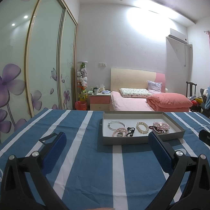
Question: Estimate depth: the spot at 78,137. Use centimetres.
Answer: 32.8 cm

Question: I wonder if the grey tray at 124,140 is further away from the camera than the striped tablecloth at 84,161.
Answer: yes

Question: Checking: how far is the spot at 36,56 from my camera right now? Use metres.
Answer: 0.816 m

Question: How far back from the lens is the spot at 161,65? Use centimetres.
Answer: 222.4 cm

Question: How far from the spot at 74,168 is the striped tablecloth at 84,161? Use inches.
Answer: 1.4 in

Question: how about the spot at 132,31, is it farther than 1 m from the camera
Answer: yes

